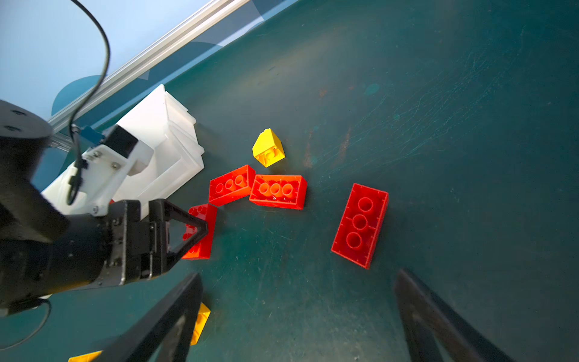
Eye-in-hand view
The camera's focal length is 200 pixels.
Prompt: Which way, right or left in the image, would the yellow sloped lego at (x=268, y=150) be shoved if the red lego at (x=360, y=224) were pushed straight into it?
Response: Left

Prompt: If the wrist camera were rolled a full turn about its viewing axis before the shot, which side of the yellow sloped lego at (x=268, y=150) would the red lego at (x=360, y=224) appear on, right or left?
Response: Right

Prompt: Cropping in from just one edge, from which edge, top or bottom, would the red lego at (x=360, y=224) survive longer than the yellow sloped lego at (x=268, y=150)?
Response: Top

